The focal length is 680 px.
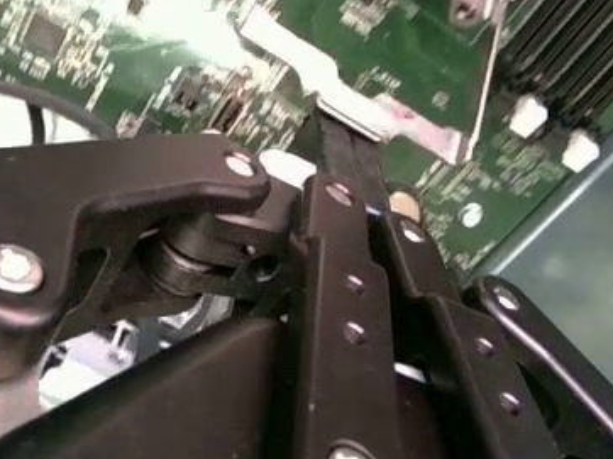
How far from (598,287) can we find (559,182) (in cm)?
4.5

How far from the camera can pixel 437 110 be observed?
0.686ft

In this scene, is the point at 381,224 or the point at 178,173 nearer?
the point at 178,173

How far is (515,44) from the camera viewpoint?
19.4cm

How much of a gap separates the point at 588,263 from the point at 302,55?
0.337ft

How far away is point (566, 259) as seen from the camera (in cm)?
20.8

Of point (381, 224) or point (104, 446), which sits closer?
point (104, 446)

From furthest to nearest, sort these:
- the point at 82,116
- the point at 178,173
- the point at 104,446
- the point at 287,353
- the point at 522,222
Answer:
the point at 522,222 → the point at 82,116 → the point at 178,173 → the point at 287,353 → the point at 104,446

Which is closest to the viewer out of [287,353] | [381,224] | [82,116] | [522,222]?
[287,353]

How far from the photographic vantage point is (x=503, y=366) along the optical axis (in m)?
0.095

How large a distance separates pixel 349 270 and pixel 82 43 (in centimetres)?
13.9

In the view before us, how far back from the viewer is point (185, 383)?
7.2 cm

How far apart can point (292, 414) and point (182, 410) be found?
11mm

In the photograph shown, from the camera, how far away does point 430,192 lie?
0.225m

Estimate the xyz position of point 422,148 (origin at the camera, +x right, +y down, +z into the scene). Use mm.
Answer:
(37, -26, 216)

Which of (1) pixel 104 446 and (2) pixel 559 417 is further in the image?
(2) pixel 559 417

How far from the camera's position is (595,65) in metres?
0.196

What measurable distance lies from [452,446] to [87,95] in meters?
0.165

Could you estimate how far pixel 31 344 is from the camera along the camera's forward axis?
0.068 metres

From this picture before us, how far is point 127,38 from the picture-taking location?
19.7 centimetres

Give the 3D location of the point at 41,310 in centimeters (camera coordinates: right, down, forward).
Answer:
(-2.7, 0.8, 6.7)

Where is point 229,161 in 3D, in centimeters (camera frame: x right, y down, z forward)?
(-1.3, -1.2, 11.5)
